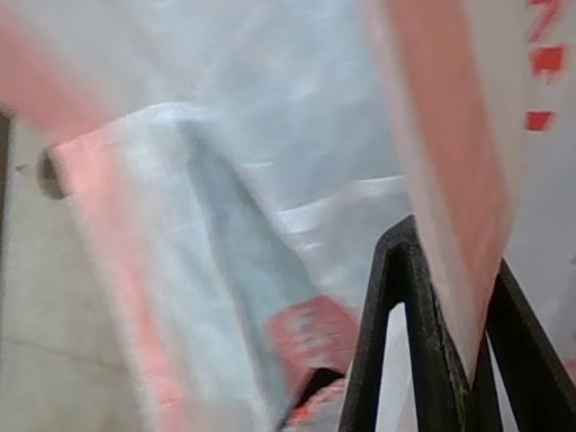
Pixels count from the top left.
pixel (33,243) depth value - 0.775 m
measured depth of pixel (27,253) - 0.782 m
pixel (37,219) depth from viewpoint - 0.774 m
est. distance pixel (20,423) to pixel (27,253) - 0.180 m
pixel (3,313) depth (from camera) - 0.815 m
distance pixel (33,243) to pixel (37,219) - 0.025 m
